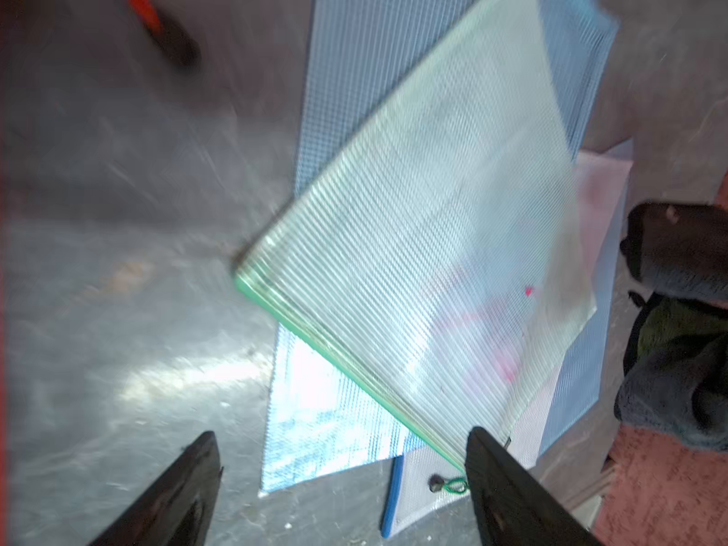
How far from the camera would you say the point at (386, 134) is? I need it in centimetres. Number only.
17.9

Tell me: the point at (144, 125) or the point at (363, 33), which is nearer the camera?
point at (144, 125)

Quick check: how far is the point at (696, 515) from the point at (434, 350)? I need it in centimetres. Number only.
65.7

